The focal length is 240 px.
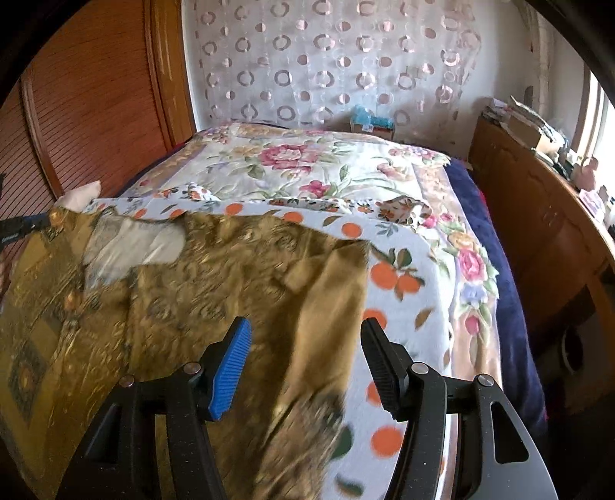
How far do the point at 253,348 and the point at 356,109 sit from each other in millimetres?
1794

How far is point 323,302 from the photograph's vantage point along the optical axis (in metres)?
0.149

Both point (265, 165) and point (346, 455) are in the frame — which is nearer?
point (346, 455)

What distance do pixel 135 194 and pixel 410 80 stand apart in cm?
177.2

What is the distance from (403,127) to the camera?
4.764 ft

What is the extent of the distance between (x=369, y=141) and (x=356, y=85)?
807 mm

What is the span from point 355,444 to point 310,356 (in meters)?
0.060

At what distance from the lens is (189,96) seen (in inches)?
61.58

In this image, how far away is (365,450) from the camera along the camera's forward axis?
0.325 feet

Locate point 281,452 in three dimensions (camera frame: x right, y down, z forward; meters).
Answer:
(-0.013, 0.103, 0.097)

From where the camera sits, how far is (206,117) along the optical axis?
1.677 metres

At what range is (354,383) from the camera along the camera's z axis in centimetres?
12.4

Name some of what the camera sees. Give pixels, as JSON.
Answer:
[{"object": "cluttered wooden cabinet", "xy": [538, 215]}]

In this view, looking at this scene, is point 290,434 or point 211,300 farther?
point 211,300

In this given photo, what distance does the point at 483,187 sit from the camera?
1.237m

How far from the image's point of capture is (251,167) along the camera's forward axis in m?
0.759

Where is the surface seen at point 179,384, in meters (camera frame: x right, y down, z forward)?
(-0.046, 0.044, 0.069)

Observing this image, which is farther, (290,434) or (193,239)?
(193,239)
